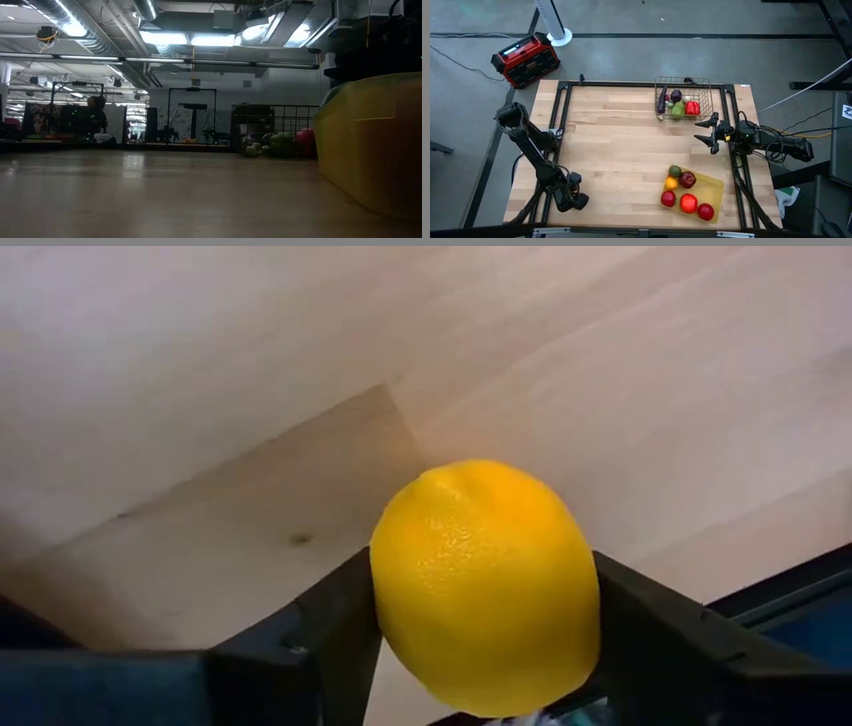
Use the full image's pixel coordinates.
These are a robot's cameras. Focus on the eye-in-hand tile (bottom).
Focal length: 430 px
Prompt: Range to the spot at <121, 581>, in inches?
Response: That's 4.5 in.

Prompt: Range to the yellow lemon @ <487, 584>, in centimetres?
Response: That's 7.7 cm.

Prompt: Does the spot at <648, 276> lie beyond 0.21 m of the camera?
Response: No.

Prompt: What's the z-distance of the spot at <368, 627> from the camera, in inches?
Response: Roughly 3.5 in from the viewpoint.

